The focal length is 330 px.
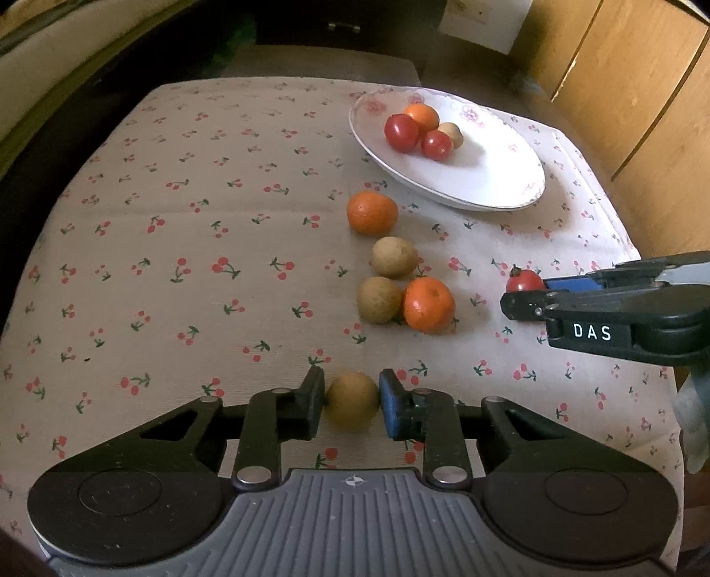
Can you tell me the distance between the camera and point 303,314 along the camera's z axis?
196 millimetres

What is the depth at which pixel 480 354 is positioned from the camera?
0.203m

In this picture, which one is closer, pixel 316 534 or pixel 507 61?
pixel 316 534

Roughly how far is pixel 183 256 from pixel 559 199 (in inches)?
14.20

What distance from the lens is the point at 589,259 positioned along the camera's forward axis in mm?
264

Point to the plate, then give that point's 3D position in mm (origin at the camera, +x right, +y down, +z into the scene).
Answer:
[488, 187], at (123, -104, 275)

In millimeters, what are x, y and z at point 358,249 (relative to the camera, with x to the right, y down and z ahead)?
(3, -34, 225)

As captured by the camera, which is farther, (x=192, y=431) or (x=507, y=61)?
(x=507, y=61)

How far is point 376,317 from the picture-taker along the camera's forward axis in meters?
0.191

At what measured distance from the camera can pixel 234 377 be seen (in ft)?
0.560

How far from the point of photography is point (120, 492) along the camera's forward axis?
4.5 cm

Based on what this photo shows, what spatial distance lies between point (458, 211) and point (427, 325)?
4.71 inches

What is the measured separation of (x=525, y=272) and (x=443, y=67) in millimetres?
1254

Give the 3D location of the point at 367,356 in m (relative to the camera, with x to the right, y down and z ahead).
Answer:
(0.008, 0.033, 0.190)

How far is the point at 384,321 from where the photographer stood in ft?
0.643

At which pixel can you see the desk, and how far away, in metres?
(177,310), 0.181 metres

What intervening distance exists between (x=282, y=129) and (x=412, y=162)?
0.416 ft

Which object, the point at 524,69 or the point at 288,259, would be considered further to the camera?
the point at 524,69

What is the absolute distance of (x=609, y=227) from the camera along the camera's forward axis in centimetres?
29.2

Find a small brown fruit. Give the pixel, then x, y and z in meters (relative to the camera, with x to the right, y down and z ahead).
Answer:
(352, 401), at (-0.001, 0.045, 0.142)
